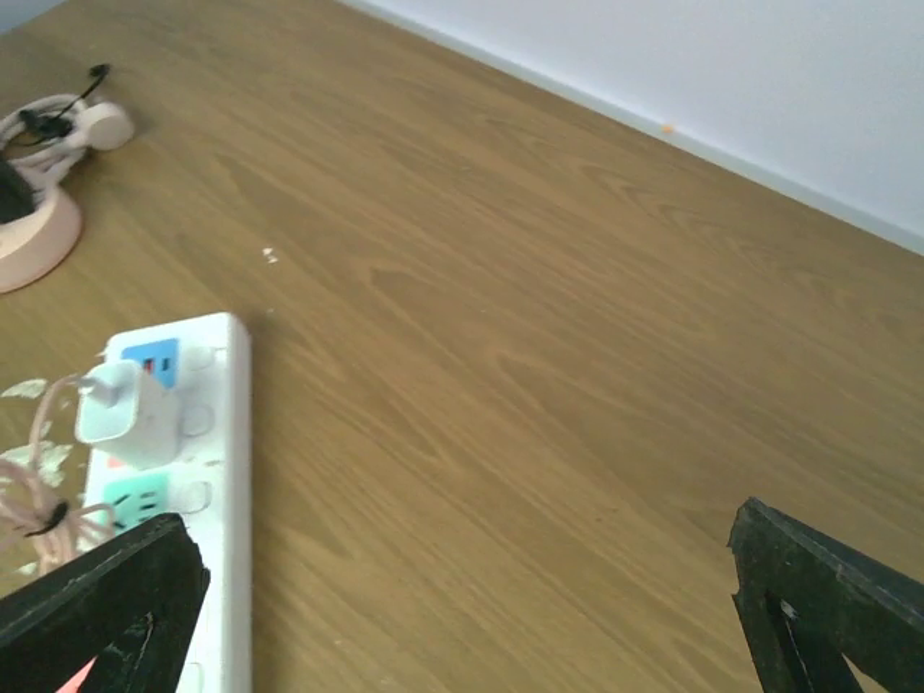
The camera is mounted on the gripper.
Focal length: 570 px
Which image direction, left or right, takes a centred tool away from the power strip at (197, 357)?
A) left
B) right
B)
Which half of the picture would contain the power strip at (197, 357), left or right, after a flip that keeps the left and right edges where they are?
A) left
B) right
A)
